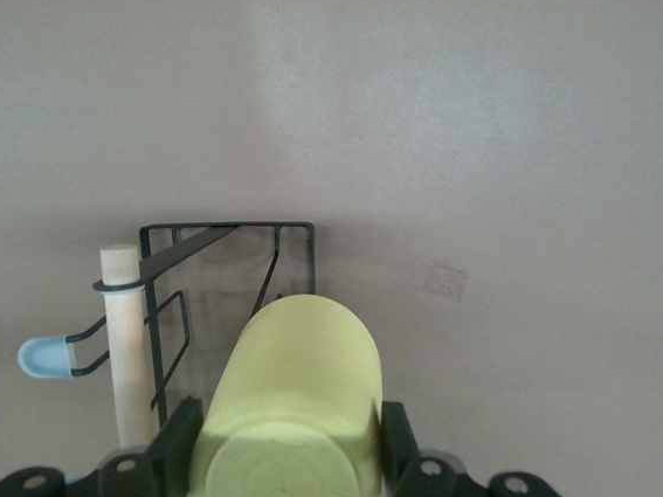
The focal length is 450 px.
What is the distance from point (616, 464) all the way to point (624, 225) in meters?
0.198

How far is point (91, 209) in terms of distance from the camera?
1.136ft

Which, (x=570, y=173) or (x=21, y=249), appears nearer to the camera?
(x=570, y=173)

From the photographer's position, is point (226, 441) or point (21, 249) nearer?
point (226, 441)

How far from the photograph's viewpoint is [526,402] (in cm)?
36.1

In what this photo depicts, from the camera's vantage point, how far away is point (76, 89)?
0.330 metres

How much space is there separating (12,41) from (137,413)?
0.971 feet

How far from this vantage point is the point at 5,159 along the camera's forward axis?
34.1cm

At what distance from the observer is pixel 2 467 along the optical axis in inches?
15.36

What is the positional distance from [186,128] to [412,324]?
0.743ft

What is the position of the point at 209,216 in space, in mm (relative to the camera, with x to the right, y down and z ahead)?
(-93, -24, 344)

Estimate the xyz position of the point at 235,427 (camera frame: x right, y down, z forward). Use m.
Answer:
(-0.028, 0.051, 0.128)

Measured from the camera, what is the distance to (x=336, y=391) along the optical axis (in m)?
0.141

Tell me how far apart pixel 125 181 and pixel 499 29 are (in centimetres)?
29.1

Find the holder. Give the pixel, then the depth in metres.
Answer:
(229,269), 0.351 metres

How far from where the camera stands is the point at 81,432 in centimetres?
38.1

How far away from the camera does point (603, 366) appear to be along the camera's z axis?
1.159 ft

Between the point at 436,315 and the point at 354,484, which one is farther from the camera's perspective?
the point at 436,315

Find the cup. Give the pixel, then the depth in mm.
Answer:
(292,409), 129 mm
